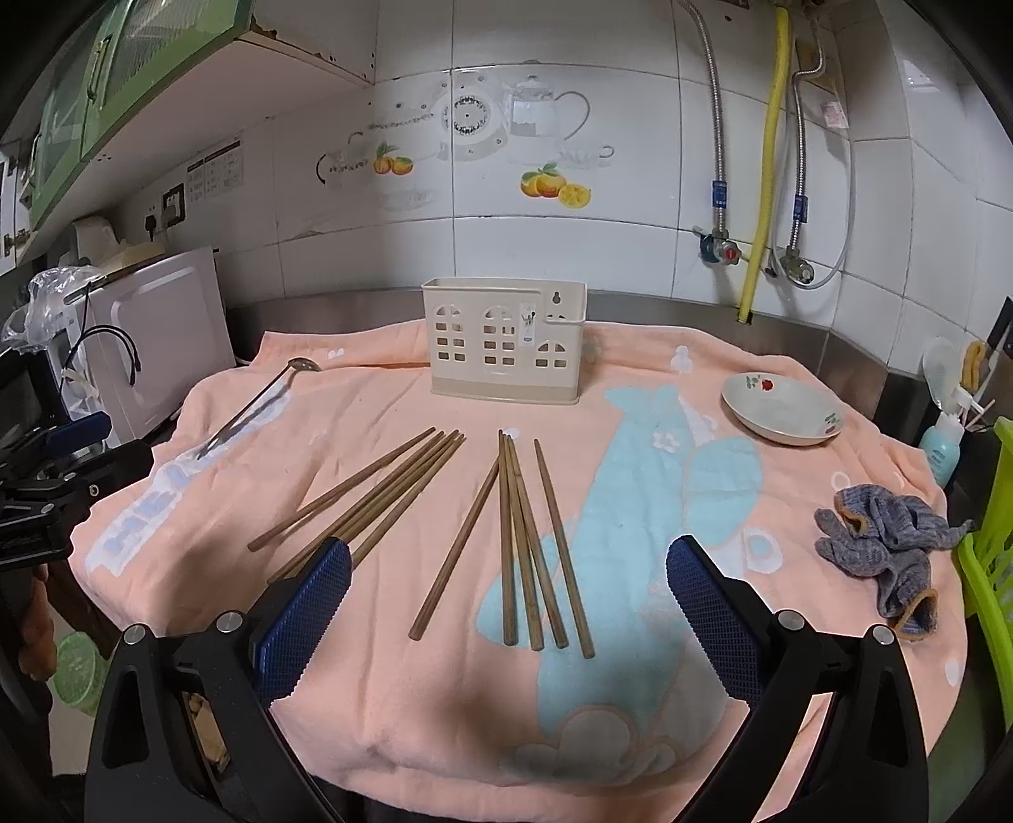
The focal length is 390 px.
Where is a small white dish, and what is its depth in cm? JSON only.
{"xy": [789, 413], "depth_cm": 43.8}
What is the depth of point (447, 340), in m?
0.464
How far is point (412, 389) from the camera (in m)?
0.514
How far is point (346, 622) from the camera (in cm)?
22.3
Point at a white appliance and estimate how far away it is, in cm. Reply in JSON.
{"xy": [188, 307], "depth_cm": 45.5}
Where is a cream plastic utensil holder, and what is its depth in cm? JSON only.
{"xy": [504, 338], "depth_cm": 44.5}
